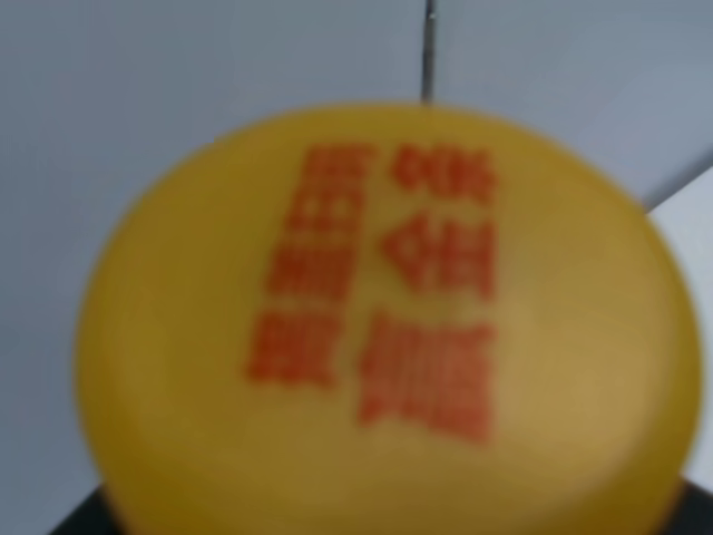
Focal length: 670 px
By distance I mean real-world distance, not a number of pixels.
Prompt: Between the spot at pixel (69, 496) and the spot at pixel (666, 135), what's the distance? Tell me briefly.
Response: I get 0.379 metres.

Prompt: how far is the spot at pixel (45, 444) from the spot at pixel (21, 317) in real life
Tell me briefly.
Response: ~0.066 metres

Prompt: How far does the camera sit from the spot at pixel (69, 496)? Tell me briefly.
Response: Roughly 0.321 metres.

